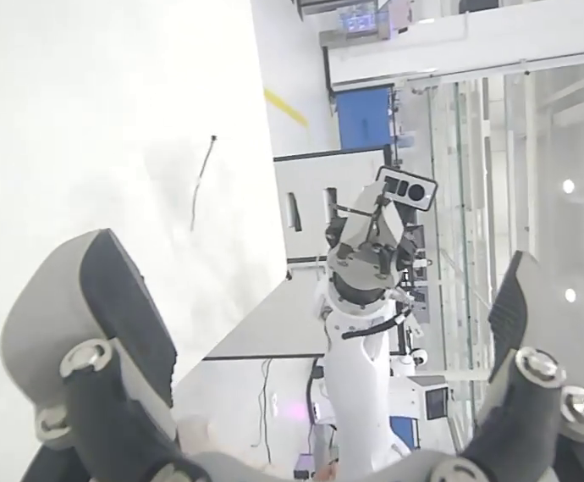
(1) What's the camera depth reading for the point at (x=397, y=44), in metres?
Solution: 3.62m
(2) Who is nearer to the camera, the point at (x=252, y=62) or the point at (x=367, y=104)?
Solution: The point at (x=252, y=62)
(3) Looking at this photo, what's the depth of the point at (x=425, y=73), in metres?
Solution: 3.57m
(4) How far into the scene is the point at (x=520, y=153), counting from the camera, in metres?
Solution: 4.60m
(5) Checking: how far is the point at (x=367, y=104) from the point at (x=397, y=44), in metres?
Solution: 0.74m
